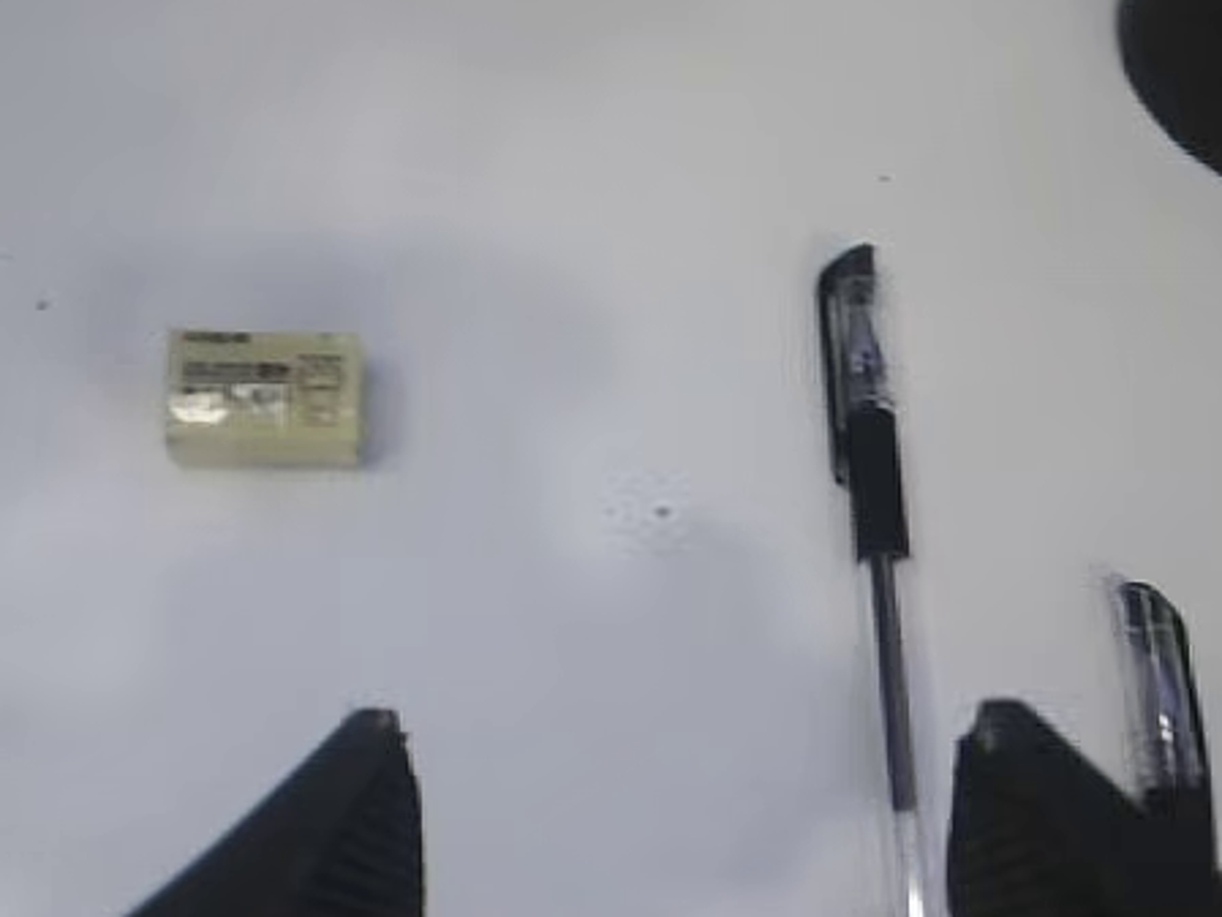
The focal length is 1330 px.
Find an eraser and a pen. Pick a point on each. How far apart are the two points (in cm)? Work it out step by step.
Eraser: pixel (268, 395), depth ≈ 23.2 cm
Pen: pixel (880, 570), depth ≈ 25.3 cm
Gap across the image ≈ 11.4 cm
Depth gap = 25.3 − 23.2 = 2.1 cm
Total distance = √(gap across the image² + depth gap²) = √(11.4² + 2.1²) = 11.6 cm
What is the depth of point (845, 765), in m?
0.242
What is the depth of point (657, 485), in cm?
25.6
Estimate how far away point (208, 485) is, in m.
0.237
